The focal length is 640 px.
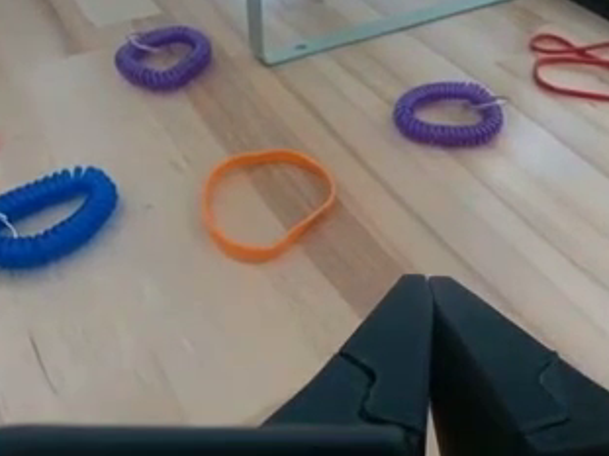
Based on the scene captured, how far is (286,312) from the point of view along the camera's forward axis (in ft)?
0.751

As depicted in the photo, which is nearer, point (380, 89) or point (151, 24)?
point (380, 89)

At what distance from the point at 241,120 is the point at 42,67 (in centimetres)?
11.7

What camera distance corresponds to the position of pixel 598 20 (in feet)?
1.283

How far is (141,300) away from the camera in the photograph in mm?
234

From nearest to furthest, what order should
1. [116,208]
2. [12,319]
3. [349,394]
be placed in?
[349,394] → [12,319] → [116,208]

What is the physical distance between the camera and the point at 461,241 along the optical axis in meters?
0.252

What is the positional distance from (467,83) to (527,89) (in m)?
0.040

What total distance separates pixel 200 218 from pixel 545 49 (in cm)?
23.2

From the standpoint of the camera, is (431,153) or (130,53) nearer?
(431,153)

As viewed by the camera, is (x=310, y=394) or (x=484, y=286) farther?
(x=484, y=286)

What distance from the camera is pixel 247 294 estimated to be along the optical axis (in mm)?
235

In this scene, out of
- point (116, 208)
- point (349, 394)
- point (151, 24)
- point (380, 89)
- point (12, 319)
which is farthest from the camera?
point (151, 24)

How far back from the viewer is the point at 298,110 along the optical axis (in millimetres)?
317

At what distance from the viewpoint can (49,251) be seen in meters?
0.243

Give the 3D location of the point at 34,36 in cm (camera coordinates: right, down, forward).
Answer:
(-15.1, -10.9, 37.1)

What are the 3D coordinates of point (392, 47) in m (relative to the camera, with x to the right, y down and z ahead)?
(0.052, -0.106, 0.364)

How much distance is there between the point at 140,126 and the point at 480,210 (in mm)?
163

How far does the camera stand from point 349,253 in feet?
0.815

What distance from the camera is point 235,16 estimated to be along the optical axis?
0.390 meters

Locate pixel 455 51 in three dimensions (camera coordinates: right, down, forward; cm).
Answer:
(8.9, -10.4, 36.1)

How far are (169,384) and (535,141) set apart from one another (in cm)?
20.1

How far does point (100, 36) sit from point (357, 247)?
217 mm
